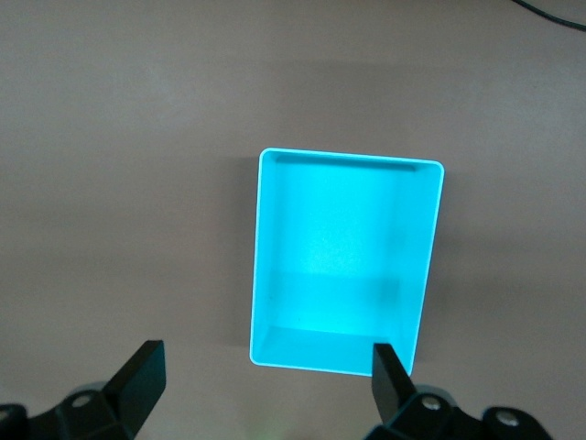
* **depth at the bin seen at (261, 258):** 51cm.
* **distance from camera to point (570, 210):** 51cm.
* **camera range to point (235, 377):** 61cm.
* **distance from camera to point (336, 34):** 49cm.
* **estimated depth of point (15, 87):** 54cm.
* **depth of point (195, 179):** 55cm.
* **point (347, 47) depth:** 49cm.
